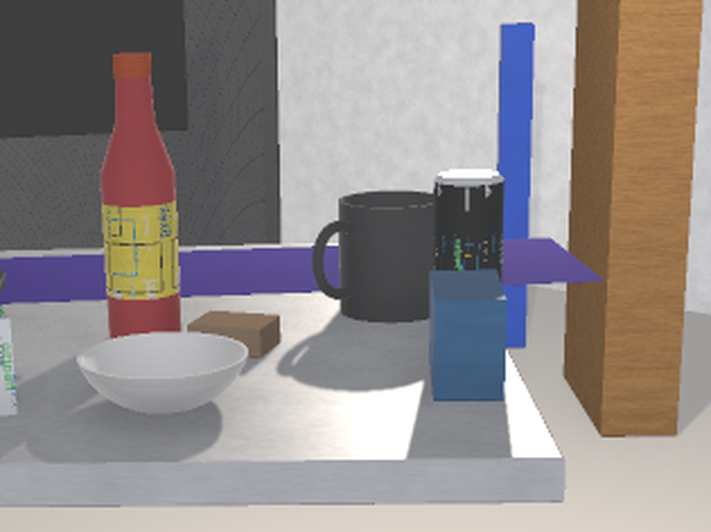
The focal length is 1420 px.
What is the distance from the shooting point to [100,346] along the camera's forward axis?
1.01 m

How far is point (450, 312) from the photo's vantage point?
0.98 metres

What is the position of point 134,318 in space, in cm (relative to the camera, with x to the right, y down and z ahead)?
(-17.7, 4.2, 112.6)

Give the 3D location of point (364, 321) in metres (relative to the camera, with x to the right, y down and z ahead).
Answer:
(0.008, 0.047, 1.208)

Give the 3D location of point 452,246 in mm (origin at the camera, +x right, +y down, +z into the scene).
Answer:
(73, -14, 1101)

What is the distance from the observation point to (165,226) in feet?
3.68

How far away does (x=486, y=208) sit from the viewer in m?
1.09

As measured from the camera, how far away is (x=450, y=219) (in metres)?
1.10

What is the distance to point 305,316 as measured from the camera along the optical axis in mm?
1225

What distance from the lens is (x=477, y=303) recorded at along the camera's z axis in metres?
0.97

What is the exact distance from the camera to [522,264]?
1.42m

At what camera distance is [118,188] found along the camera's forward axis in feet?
3.63

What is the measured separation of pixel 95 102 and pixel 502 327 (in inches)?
19.34
